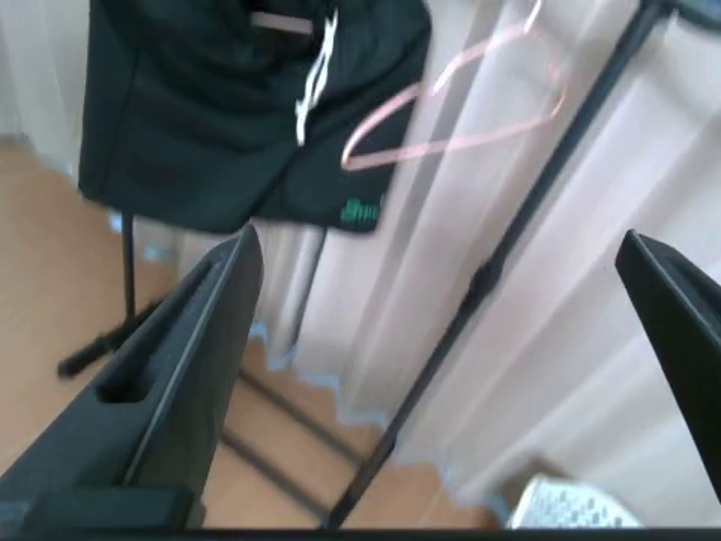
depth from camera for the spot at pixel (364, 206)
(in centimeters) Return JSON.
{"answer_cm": 87.4}
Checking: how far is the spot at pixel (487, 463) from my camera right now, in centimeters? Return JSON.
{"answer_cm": 114.3}
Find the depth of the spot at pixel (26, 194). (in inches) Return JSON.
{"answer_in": 65.5}
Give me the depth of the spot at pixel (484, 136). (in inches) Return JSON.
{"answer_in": 29.6}
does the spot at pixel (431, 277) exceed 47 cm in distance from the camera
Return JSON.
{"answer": true}
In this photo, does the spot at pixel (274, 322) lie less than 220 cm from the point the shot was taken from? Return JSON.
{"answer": true}
